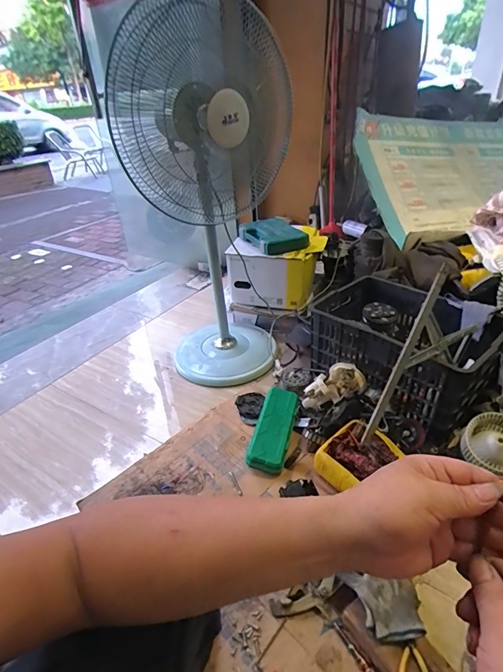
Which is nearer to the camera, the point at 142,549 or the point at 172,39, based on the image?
the point at 142,549

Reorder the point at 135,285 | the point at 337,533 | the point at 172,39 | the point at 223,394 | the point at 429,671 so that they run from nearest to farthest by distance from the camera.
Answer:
the point at 337,533
the point at 429,671
the point at 172,39
the point at 223,394
the point at 135,285

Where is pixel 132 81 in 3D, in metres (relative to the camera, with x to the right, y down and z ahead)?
(-0.224, -0.477, 0.701)

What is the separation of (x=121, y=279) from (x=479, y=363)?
2001 mm

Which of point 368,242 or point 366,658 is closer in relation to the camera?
point 366,658

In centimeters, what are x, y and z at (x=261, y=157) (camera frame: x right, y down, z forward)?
(2.9, -50.1, 104.9)

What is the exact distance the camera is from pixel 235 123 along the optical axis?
84.3cm

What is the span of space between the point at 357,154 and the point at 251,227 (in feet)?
2.028

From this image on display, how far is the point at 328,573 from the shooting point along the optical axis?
28.0cm

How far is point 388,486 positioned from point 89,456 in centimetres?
100.2

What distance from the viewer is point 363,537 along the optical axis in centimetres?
26.9

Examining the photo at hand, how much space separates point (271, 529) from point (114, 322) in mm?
1480

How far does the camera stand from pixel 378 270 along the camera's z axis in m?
1.372

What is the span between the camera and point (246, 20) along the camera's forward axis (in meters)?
1.510

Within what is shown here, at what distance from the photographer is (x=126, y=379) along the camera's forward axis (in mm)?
1341

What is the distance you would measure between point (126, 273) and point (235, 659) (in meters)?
2.092

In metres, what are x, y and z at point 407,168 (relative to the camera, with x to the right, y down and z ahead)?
(0.703, -0.756, 1.683)

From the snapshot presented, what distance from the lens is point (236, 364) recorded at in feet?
4.354

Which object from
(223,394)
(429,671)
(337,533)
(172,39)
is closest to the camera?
(337,533)

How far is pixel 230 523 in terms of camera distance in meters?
0.298

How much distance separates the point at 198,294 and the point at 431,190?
1.195 meters

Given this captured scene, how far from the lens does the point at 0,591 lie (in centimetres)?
26.1

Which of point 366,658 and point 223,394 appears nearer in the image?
point 366,658
